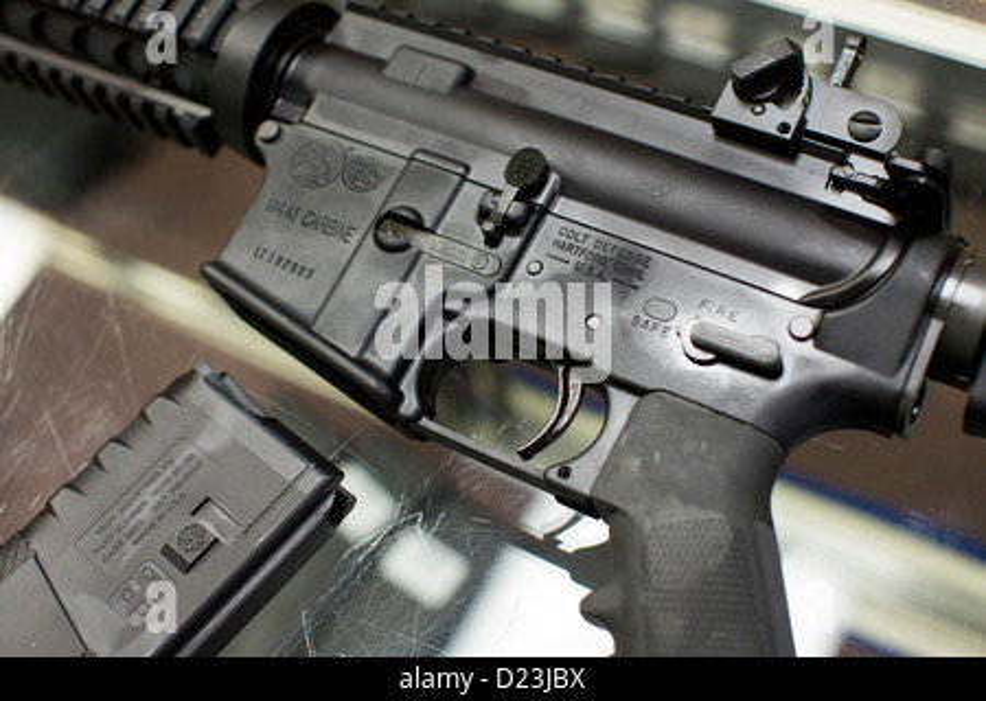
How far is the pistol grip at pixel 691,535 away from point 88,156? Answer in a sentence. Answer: As the crow flies, the pistol grip at pixel 691,535 to point 88,156 is 31.4 cm.
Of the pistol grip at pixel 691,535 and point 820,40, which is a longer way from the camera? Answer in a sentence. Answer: Of the pistol grip at pixel 691,535 and point 820,40, the one farther from the camera is point 820,40.
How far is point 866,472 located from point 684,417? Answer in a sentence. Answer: A string stretched from point 866,472 to point 684,417 would measure 9.9 cm.
